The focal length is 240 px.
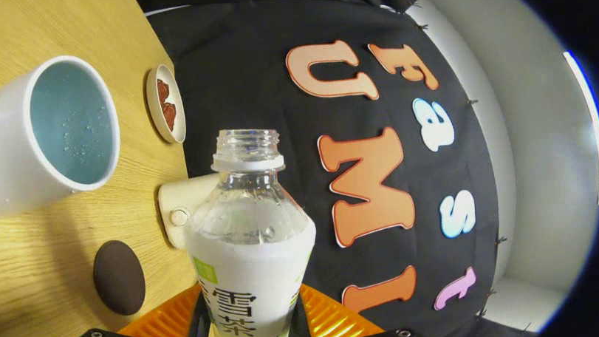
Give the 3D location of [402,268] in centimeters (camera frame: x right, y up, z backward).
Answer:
(34.4, -34.7, -65.8)

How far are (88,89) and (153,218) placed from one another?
0.738ft

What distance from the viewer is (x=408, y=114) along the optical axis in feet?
2.543

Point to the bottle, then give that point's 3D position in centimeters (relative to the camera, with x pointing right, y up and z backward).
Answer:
[250, 256], at (-1.6, -3.5, -7.7)

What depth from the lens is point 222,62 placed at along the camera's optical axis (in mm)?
659

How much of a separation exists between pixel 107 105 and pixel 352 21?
1.090 metres

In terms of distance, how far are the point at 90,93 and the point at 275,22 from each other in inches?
34.43

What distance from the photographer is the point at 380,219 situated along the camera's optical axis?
65.2 centimetres

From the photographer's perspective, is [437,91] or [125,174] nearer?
[125,174]

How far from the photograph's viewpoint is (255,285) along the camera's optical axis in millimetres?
82

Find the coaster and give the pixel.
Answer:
[119, 276]

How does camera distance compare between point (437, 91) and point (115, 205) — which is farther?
point (437, 91)

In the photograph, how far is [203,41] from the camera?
661mm

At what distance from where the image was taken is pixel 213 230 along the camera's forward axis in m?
0.081

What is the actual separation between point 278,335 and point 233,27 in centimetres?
92.5

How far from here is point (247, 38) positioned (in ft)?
2.291

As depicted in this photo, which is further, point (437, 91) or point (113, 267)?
point (437, 91)

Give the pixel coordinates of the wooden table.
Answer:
[24,263]

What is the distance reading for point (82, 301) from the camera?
0.272 feet

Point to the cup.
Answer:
(35, 134)

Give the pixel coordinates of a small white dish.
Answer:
(165, 104)

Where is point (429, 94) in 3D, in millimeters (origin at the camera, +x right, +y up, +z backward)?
(547, 345, -849)
